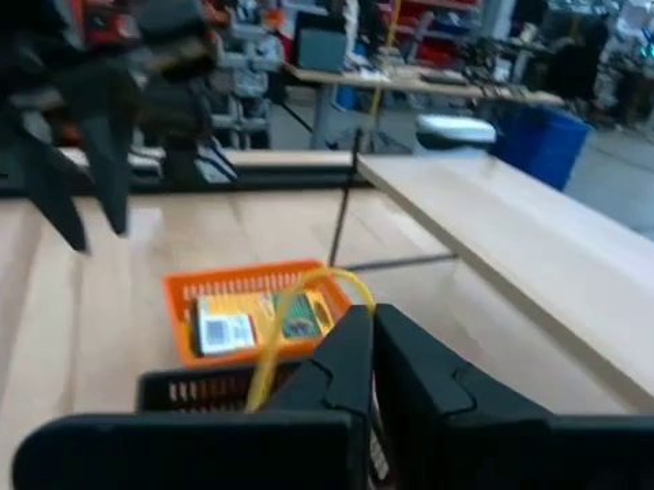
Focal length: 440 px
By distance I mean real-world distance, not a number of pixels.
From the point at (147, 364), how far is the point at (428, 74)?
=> Roughly 275.2 centimeters.
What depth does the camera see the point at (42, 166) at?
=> Close to 21.6 centimeters.
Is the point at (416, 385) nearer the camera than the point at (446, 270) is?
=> Yes.
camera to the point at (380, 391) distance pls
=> It's about 8.8 centimeters away.
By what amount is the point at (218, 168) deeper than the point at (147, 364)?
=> Around 31.0 centimeters, I think.
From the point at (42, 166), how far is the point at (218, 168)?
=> It's about 47.9 centimeters.
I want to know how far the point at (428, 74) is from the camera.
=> Maybe 274.3 centimeters.
